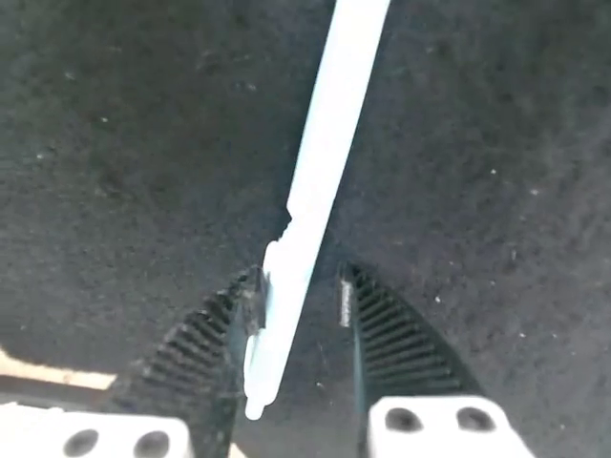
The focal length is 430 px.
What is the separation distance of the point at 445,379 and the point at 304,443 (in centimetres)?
8.6

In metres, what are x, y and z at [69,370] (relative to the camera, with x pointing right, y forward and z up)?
(-0.074, 0.139, -0.047)

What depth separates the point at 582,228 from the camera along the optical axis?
0.122 meters

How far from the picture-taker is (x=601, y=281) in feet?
0.423

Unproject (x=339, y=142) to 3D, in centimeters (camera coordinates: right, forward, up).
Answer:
(1.0, 10.6, 2.0)

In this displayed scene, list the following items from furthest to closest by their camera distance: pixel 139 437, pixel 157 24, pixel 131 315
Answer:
1. pixel 131 315
2. pixel 157 24
3. pixel 139 437

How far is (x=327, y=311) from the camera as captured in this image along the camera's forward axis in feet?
0.434

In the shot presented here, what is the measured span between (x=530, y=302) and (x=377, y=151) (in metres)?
0.069

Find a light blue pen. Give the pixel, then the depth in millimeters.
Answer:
(325, 143), 106 millimeters

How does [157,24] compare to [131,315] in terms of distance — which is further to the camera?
[131,315]

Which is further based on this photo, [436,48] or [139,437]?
[436,48]

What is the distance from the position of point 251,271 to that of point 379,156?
0.155 ft

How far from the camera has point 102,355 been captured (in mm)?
136

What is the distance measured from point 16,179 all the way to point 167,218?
3.9cm

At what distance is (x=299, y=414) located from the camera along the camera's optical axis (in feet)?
0.489

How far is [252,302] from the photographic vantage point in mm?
115

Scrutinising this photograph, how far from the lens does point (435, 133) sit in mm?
107

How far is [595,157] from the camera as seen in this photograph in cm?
11.3
